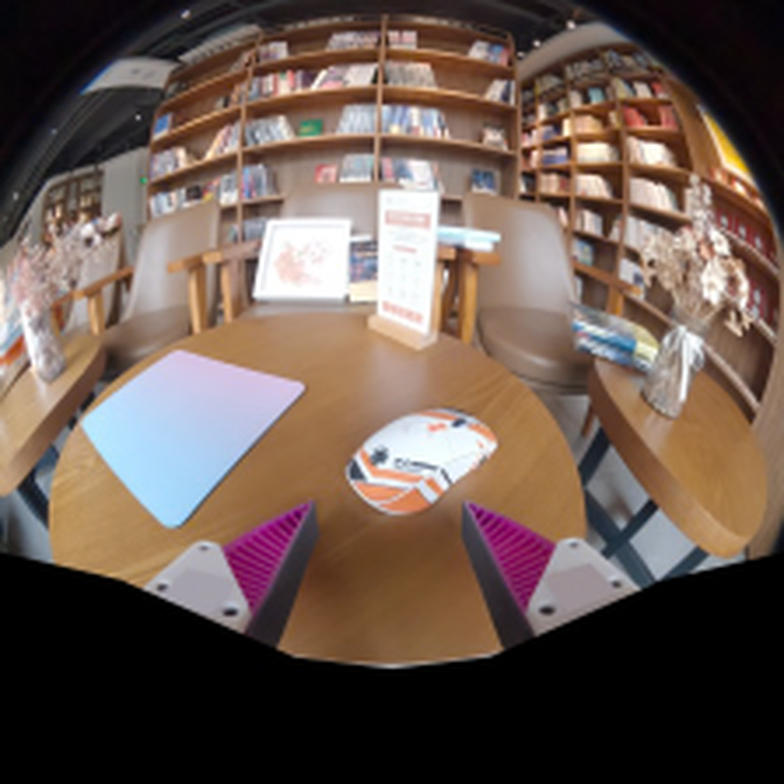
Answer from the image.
gripper aperture needed for the small white computer mouse? (in inches) Answer: 2.5 in
How far is the small white computer mouse from me, looking through this camera? (in inches) Answer: 8.0 in
